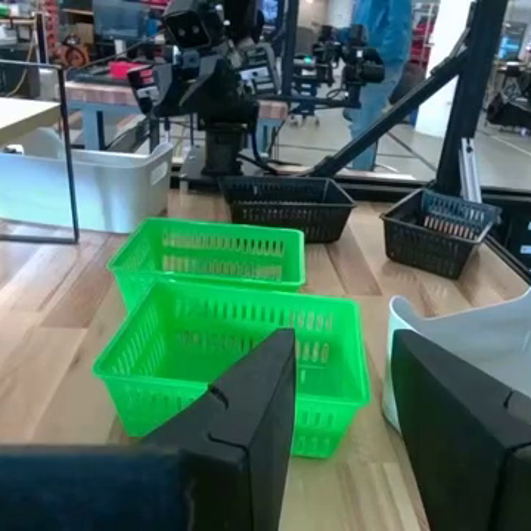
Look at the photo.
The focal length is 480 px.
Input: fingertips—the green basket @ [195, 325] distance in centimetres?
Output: 27.5
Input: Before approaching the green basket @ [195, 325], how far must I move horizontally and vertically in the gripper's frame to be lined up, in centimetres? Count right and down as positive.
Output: -9.8, 11.0
